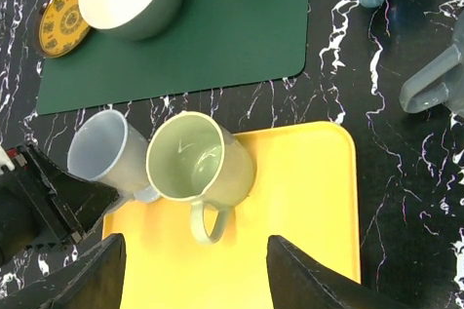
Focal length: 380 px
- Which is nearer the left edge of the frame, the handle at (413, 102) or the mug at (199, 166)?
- the mug
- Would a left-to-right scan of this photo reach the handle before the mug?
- no
